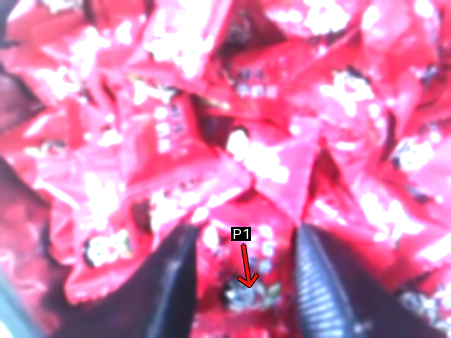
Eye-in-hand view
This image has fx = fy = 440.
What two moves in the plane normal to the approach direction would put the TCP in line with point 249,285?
Right by 0.0 cm and down by 0.8 cm.
